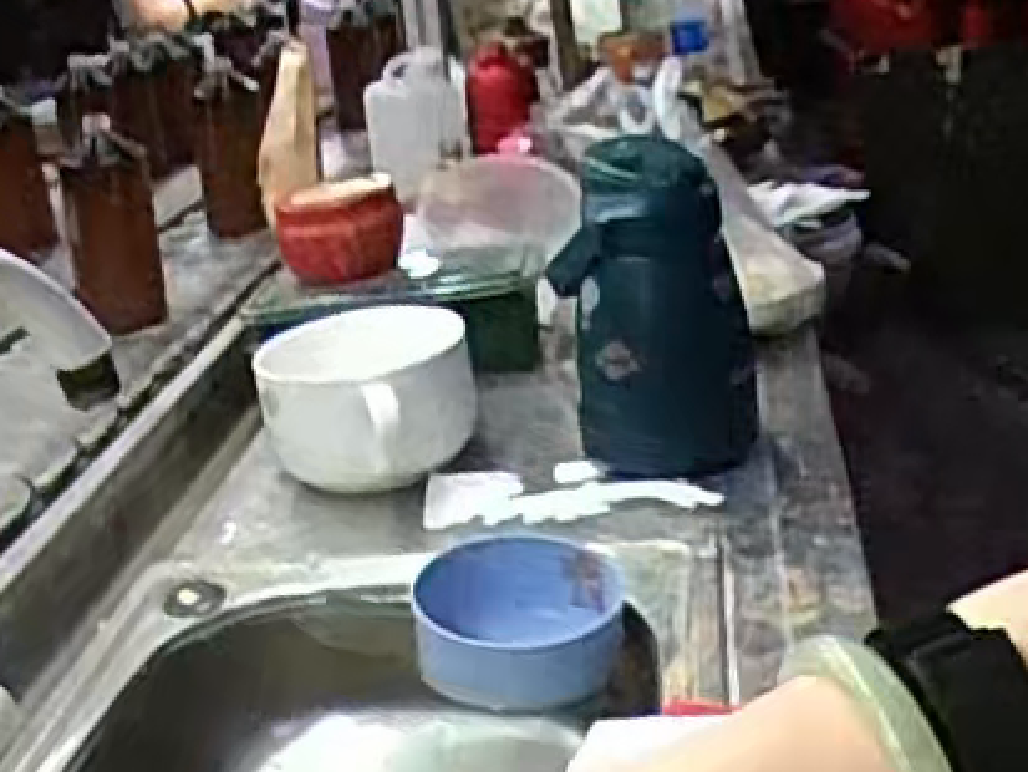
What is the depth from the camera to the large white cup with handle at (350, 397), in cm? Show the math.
Edge pixels: (256, 395), (477, 395)
True size across the view ~ 14.9 cm
Size in pixels = 477 - 256 = 221 px
Focal length ~ 1440 px
Distance from the camera = focal length * true size / size in pixels = 1440 * 14.9 / 221 = 97.1 cm
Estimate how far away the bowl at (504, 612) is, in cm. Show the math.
Edge pixels: (410, 608), (624, 608)
True size across the view ~ 11.4 cm
Size in pixels = 624 - 410 = 214 px
Distance from the camera = focal length * true size / size in pixels = 1440 * 11.4 / 214 = 76.7 cm
